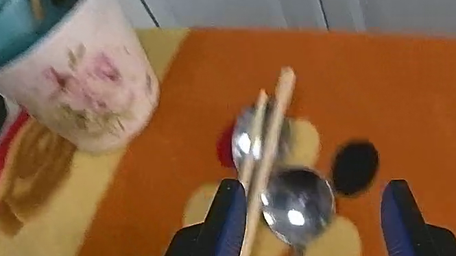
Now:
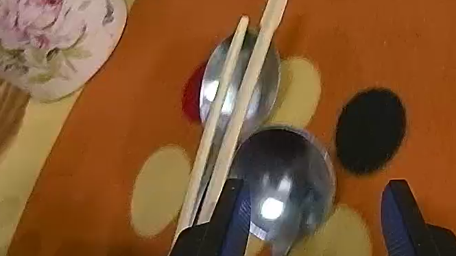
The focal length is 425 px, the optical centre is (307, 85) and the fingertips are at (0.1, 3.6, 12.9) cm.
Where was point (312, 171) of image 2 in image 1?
[319, 193]
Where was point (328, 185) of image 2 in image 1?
[330, 201]
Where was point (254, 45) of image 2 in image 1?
[271, 111]
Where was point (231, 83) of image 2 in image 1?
[258, 138]
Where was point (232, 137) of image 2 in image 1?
[262, 175]
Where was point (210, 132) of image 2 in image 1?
[245, 172]
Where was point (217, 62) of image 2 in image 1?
[244, 124]
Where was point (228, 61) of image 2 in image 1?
[254, 123]
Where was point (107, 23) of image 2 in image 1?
[148, 93]
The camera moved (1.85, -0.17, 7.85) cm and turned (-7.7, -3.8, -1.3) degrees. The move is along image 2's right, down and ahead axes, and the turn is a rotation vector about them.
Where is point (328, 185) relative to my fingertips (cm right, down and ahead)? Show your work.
In image 1: (330, 201)
Lens distortion: too large to triangulate
Estimated depth ≈ 14.2 cm
Right of the camera = (x − centre x) × depth / focal length = (328 − 307) × 14.2 / 425 = 0.7 cm
Down from the camera = (y − centre y) × depth / focal length = (185 − 85) × 14.2 / 425 = 3.3 cm
From the fingertips = (right, down, depth) − fingertips = (0.7, 3.3, 14.2) − (0.1, 3.6, 12.9) = (0.6, -0.3, 1.3) cm
Would the fingertips close on that exact spot? maybe
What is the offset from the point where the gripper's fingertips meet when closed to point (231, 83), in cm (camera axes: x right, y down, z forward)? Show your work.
In image 1: (258, 138)
Lens distortion: small
With the camera's turn undone = (258, 138) rotated by (7.7, 3.8, 1.3) degrees = (286, 80)
Shift in x = 286 − 231 = 55 px
Pixels from centre = 286 − 307 = -21 px
Depth = (focal length × move right − pixels from centre × move ahead) / shift = (425 × 1.85 − (-21) × 7.85) / 55 = (786.25 − (-164.85)) / 55 = 951.1 / 55 = 17.3 cm
Right of the camera = (x − centre x) × depth / focal length = (231 − 307) × 17.3 / 425 = -3.1 cm
Down from the camera = (y − centre y) × depth / focal length = (83 − 85) × 17.3 / 425 = -0.1 cm
From the fingertips = (right, down, depth) − fingertips = (-3.1, -0.1, 17.3) − (0.1, 3.6, 12.9) = (-3.2, -3.7, 4.4) cm
Would the fingertips close on that exact spot? no
